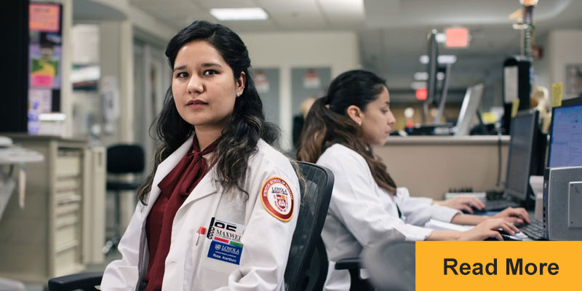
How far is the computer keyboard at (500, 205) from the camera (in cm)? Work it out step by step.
Opposite edges: (485, 205), (521, 205)
Physical size: about 14.4 cm
Size in pixels = 521 - 485 = 36 px
Focal length: about 530 px
Distance = focal length * physical size / size in pixels = 530 * 14.4 / 36 = 212.0 cm
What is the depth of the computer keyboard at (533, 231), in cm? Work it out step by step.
Opposite edges: (518, 227), (544, 227)
Physical size: about 7.6 cm
Size in pixels = 544 - 518 = 26 px
Distance = focal length * physical size / size in pixels = 530 * 7.6 / 26 = 154.9 cm
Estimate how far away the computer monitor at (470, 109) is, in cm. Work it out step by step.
Opposite edges: (478, 83), (461, 135)
Physical size: about 35.0 cm
Size in pixels = sqrt((478 - 461)^2 + (135 - 83)^2) = 55 px
Distance = focal length * physical size / size in pixels = 530 * 35.0 / 55 = 337.3 cm
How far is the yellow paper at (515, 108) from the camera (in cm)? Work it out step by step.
Opposite edges: (516, 99), (514, 116)
Physical size: about 8.9 cm
Size in pixels = sqrt((516 - 514)^2 + (116 - 99)^2) = 17 px
Distance = focal length * physical size / size in pixels = 530 * 8.9 / 17 = 277.5 cm
